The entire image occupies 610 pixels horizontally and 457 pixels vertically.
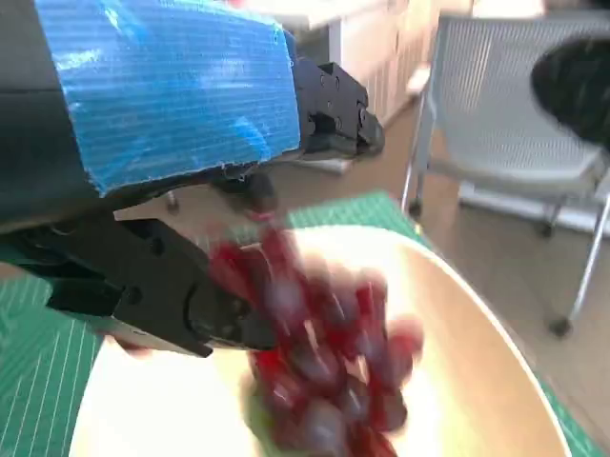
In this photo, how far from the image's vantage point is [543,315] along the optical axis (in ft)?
3.964

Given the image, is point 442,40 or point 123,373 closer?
point 123,373

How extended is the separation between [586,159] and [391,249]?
905mm

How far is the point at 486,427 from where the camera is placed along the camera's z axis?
0.683ft

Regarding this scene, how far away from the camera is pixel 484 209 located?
167.1 centimetres

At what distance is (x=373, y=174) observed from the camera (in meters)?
1.864

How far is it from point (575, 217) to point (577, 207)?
47 millimetres

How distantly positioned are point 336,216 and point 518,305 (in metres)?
1.123

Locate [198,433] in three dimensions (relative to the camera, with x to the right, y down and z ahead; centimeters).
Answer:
(-6.6, 12.7, 23.2)

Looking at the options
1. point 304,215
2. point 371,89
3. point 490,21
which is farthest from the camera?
point 371,89

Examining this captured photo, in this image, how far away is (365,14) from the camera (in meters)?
1.580

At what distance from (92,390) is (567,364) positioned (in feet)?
4.193

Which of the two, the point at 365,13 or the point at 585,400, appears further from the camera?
the point at 365,13

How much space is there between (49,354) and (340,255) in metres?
0.239

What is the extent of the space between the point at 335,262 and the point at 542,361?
109.8 cm

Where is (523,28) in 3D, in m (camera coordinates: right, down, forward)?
(0.437, -0.403, 0.735)

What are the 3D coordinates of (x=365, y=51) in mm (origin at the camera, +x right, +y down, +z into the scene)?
(281, -814, 1688)

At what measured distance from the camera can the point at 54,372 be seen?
27.4 centimetres

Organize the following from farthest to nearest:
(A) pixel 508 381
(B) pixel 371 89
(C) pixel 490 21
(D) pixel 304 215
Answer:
(B) pixel 371 89
(C) pixel 490 21
(D) pixel 304 215
(A) pixel 508 381

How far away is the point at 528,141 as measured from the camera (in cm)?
89.4

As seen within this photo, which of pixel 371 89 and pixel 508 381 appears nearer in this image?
pixel 508 381

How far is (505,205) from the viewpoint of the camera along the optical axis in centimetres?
161.3

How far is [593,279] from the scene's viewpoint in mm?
1316
